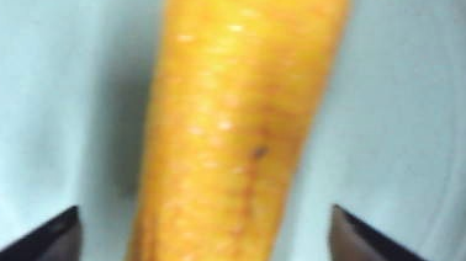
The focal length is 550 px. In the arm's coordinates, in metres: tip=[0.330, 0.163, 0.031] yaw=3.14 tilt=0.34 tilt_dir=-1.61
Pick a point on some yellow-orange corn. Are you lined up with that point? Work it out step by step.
Yellow-orange corn: pixel (255, 9)
Going straight down, the gripper lands at: (206, 220)
Error right in the image: about 0.009 m
Error up in the image: about 0.048 m
Image right, in the arm's axes = (cos(yaw), sin(yaw)) = (cos(3.14), sin(3.14)) = (-1.000, 0.002)
Image up, in the arm's axes = (-sin(yaw), cos(yaw)) = (-0.002, -1.000)
Move = error right * image right + error up * image up = 0.009 * (-1.000, 0.002) + 0.048 * (-0.002, -1.000) = (-0.009, -0.048) m
Goal = tip + move = (0.330, 0.163) + (-0.009, -0.048) = (0.321, 0.115) m
Length of the move = sqrt((-0.009)^2 + (-0.048)^2) = 0.049 m
Lined up (within 0.02 m)? 0.049 >= 0.02, so no
